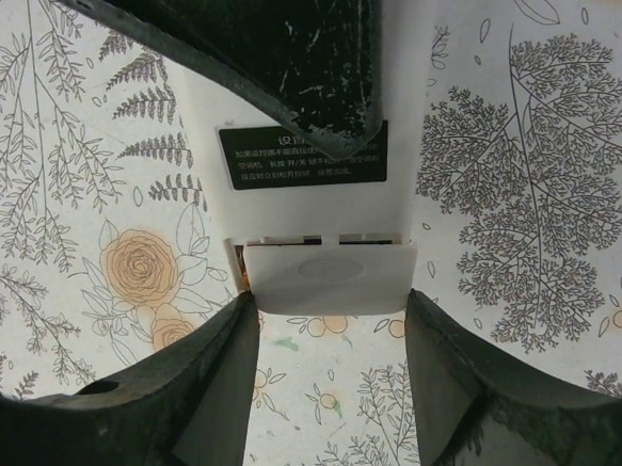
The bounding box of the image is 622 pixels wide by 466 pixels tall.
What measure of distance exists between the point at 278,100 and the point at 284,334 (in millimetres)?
156

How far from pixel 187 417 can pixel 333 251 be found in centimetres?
6.2

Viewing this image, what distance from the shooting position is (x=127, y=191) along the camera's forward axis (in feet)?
0.732

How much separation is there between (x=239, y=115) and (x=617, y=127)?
0.159m

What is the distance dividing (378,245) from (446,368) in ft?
0.147

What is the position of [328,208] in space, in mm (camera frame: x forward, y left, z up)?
(115, -4, 6)

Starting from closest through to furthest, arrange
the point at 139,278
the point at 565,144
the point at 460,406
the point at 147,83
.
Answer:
1. the point at 460,406
2. the point at 565,144
3. the point at 147,83
4. the point at 139,278

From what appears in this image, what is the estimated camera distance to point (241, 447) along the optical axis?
11.4 centimetres

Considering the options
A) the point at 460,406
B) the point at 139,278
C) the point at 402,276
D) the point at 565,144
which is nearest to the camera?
the point at 460,406

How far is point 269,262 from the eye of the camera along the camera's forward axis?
12.8 centimetres

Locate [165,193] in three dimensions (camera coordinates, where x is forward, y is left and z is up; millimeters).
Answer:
(220, 68, 18)

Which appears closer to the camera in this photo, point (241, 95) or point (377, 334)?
point (241, 95)

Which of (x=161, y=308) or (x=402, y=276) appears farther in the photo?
(x=161, y=308)

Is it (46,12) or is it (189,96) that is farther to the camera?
(46,12)

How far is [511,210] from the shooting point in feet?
0.628

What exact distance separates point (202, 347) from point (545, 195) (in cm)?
15.5

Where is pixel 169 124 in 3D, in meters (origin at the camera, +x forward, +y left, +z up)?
(0.213, 0.064, 0.049)

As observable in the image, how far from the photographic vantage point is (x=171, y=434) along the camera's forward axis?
67mm

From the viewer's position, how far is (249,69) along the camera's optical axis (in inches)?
3.18

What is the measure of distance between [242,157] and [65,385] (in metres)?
0.213

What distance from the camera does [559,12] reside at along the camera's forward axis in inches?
6.84

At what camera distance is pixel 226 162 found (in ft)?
0.350

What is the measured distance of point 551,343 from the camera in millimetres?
199
